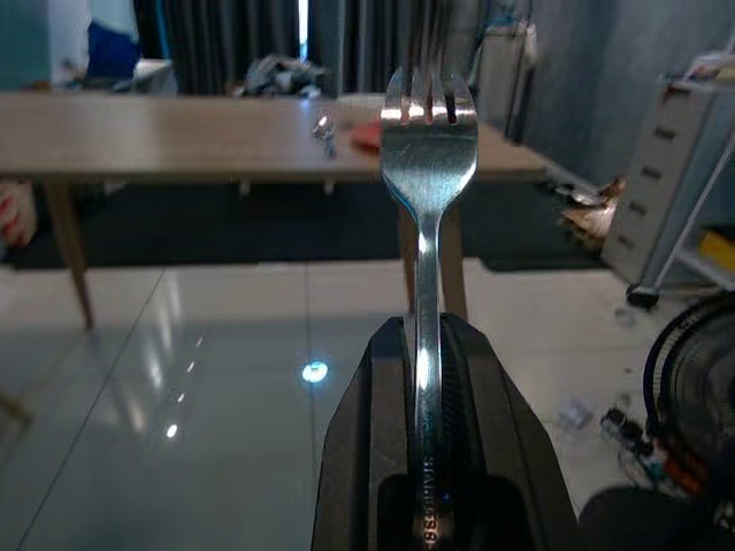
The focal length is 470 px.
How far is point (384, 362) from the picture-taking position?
0.081 m

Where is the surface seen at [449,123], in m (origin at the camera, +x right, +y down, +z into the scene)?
(0.022, -0.040, 0.125)

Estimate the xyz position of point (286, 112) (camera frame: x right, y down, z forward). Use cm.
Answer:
(-17.2, -34.6, 99.1)

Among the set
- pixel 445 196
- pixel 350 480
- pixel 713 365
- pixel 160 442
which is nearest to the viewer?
pixel 350 480

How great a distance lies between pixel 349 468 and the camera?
67mm

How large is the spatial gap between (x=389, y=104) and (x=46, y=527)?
110.2cm

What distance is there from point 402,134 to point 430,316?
6.1cm

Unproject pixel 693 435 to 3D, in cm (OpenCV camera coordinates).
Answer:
(48.6, 23.9, 69.9)

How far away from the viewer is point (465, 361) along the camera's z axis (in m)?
0.082

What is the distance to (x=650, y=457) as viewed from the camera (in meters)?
1.039

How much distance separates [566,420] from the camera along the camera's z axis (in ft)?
3.769

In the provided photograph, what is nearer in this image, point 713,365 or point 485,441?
point 485,441

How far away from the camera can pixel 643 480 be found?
39.47 inches

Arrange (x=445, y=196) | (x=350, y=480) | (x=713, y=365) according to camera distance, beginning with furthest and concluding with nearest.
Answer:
(x=713, y=365)
(x=445, y=196)
(x=350, y=480)

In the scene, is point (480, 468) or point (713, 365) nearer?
point (480, 468)

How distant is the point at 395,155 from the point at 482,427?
82mm

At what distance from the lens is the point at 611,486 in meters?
0.992

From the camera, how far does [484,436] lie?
71 millimetres

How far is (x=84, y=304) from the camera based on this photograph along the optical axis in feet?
4.396

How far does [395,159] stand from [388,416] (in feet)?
0.260

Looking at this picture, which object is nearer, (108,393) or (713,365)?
(713,365)
